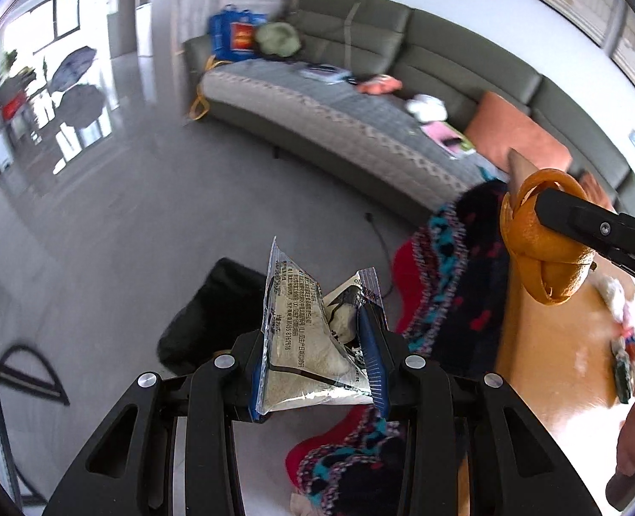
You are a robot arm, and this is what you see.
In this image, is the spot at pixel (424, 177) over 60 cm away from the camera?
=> yes
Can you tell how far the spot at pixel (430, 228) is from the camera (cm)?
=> 70.4 cm
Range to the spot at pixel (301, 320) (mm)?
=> 104 mm
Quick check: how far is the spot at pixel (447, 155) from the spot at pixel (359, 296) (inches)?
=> 36.7 in
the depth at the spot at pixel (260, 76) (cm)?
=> 97.6 cm
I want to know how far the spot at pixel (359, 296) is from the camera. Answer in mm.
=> 124 mm
